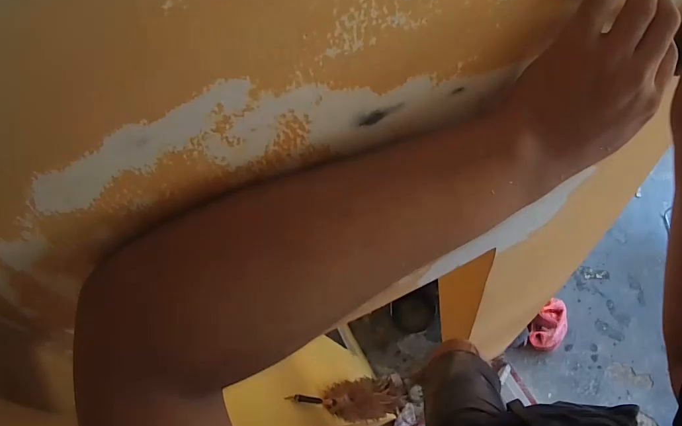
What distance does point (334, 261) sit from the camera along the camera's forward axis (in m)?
0.17

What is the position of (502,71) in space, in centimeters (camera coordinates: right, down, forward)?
(8.5, -7.7, 19.8)

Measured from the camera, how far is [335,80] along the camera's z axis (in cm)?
16.8

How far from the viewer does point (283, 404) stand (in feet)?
2.42

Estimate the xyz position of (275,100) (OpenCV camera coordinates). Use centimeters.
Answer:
(-2.9, -4.5, 16.5)

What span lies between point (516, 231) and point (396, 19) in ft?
1.13

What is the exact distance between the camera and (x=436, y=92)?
0.641 feet

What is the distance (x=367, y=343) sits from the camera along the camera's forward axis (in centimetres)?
271.9

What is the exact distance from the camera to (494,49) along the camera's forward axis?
0.595 ft

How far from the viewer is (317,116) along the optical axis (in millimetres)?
180

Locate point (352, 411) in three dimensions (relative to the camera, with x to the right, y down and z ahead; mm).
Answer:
(-5, 567, 1076)

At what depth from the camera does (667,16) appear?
144mm

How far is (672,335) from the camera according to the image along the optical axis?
296 millimetres
